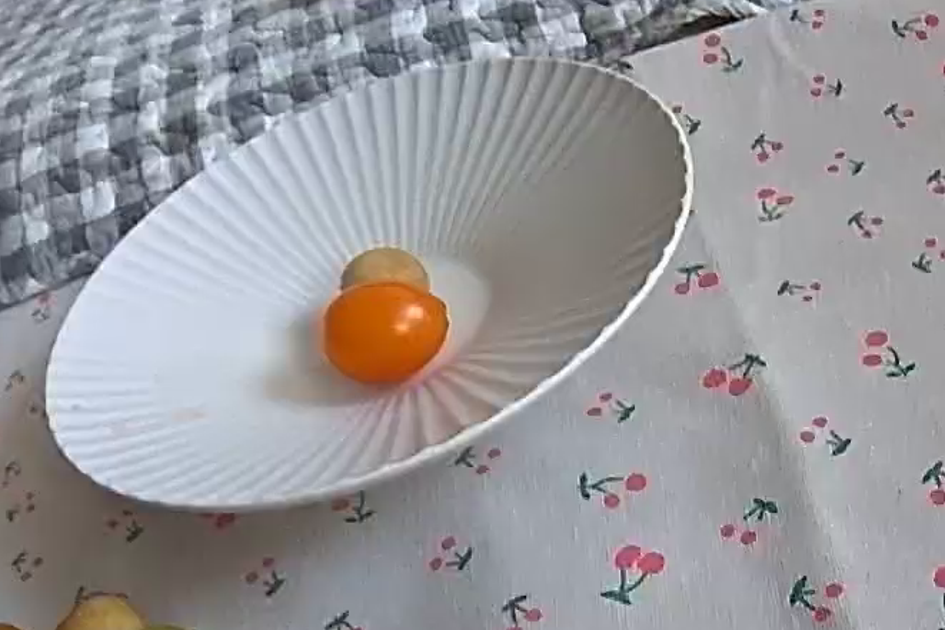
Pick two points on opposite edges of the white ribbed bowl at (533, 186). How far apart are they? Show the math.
Actual size ~ 21.0 cm
Edges: (72, 462), (666, 111)
Size in the image = sqrt((666 - 72)**2 + (462 - 111)**2) = 690 px
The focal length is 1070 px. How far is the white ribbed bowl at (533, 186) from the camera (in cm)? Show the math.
Depth = focal length * actual size / size in the image = 1070 * 21.0 / 690 = 32.6 cm
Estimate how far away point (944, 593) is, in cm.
20.4
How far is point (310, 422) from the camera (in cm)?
32.1
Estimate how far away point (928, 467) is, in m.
0.228
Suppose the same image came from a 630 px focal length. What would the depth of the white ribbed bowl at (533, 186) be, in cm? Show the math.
Depth = focal length * actual size / size in the image = 630 * 21.0 / 690 = 19.2 cm
